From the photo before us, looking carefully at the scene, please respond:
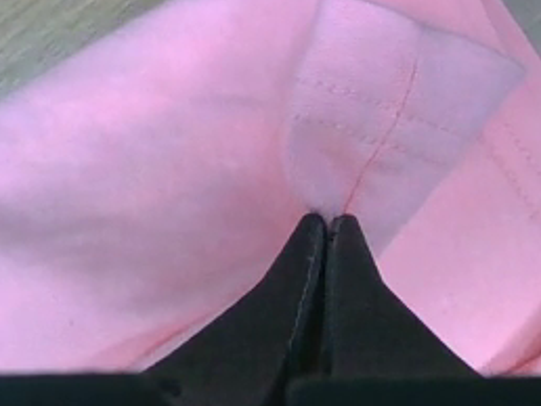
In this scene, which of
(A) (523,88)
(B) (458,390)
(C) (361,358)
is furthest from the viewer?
(A) (523,88)

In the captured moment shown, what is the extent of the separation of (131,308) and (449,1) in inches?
4.53

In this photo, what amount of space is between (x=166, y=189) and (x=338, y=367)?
0.138m

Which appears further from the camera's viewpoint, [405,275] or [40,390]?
[405,275]

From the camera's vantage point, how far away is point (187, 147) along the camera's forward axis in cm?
21.2

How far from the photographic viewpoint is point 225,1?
0.206 m

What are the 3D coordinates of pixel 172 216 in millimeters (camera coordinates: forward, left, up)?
(217, 25, -3)

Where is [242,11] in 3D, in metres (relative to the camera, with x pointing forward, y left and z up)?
(0.205, 0.007, 0.048)

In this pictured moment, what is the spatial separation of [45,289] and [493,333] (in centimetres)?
11.8

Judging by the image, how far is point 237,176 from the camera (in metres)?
0.213

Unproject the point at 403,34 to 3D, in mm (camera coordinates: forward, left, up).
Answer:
(200, -33, 42)

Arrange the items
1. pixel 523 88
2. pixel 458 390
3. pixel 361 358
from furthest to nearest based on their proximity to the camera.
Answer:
pixel 523 88
pixel 361 358
pixel 458 390

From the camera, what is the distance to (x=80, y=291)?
0.734ft

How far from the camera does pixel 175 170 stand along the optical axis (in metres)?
0.214

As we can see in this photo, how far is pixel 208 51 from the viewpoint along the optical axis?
0.680 feet

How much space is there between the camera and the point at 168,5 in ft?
0.684

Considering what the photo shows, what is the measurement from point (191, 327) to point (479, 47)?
10.5 centimetres

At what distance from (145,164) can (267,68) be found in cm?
4.0

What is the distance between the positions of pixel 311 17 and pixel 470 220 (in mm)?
67

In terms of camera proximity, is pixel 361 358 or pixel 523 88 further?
pixel 523 88

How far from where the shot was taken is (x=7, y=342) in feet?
0.747

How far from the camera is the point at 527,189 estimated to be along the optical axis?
21.1cm
